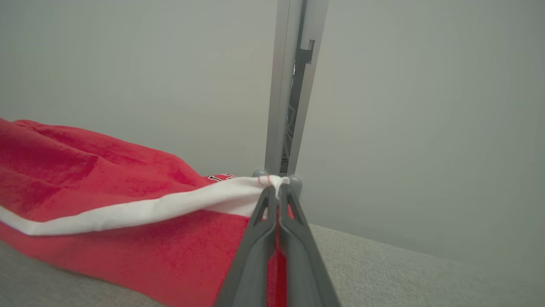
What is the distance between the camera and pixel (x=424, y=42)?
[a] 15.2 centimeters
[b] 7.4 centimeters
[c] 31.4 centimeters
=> c
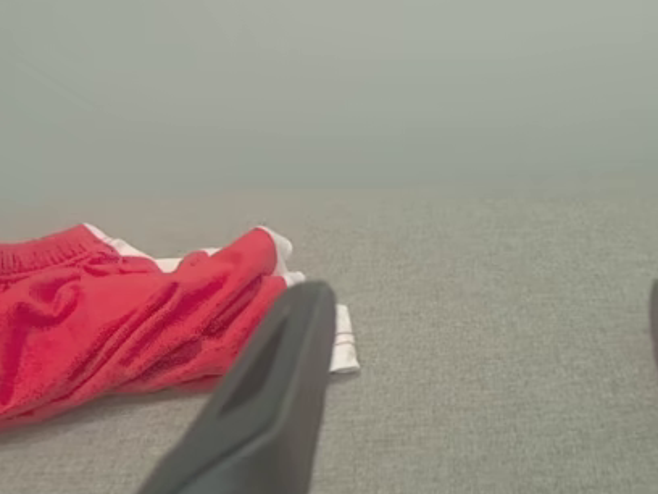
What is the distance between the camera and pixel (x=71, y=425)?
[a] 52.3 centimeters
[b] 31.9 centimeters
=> b
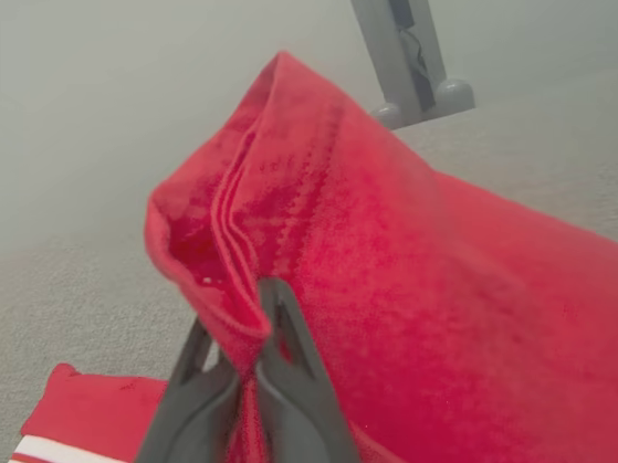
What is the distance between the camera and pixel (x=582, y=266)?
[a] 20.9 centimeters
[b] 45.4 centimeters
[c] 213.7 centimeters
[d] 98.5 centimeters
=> a
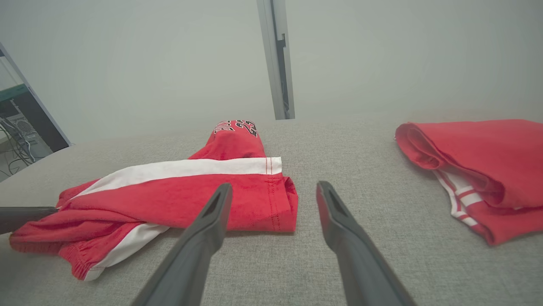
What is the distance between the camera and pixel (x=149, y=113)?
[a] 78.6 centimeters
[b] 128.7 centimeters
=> a
